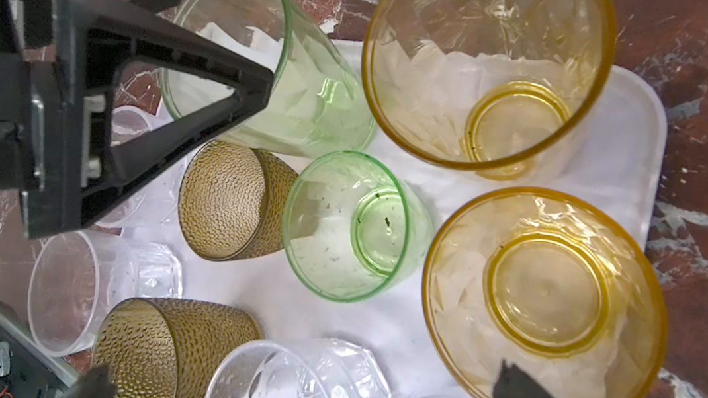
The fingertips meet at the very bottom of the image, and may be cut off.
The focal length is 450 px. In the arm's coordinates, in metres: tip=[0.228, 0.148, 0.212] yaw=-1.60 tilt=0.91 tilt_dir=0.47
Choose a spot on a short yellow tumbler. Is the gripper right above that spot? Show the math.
Short yellow tumbler: pixel (546, 305)
Where the gripper would land: (445, 336)
Offset right in the picture ≈ 0.034 m
Offset up in the picture ≈ 0.010 m
Picture right, in the arm's axes = (cos(yaw), sin(yaw)) = (cos(-1.60), sin(-1.60)) = (-0.029, -1.000)
Picture up, in the arm's axes = (-sin(yaw), cos(yaw)) = (1.000, -0.029)
Move = offset right * picture right + offset up * picture up = 0.034 * (-0.029, -1.000) + 0.010 * (1.000, -0.029) = (0.009, -0.034) m
Goal = tip + move = (0.228, 0.148) + (0.009, -0.034) = (0.237, 0.114) m
Length of the move = sqrt(0.009^2 + (-0.034)^2) = 0.035 m
Lined up (within 0.02 m)? 0.035 >= 0.02, so no
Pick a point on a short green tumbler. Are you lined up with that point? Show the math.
Short green tumbler: pixel (357, 224)
Where the gripper would land: (445, 336)
Offset right in the picture ≈ -0.076 m
Offset up in the picture ≈ 0.056 m
Picture right, in the arm's axes = (cos(yaw), sin(yaw)) = (cos(-1.60), sin(-1.60)) = (-0.029, -1.000)
Picture up, in the arm's axes = (-sin(yaw), cos(yaw)) = (1.000, -0.029)
Move = offset right * picture right + offset up * picture up = -0.076 * (-0.029, -1.000) + 0.056 * (1.000, -0.029) = (0.058, 0.074) m
Goal = tip + move = (0.228, 0.148) + (0.058, 0.074) = (0.286, 0.222) m
Length of the move = sqrt(0.058^2 + 0.074^2) = 0.094 m
Lined up (within 0.02 m)? 0.094 >= 0.02, so no
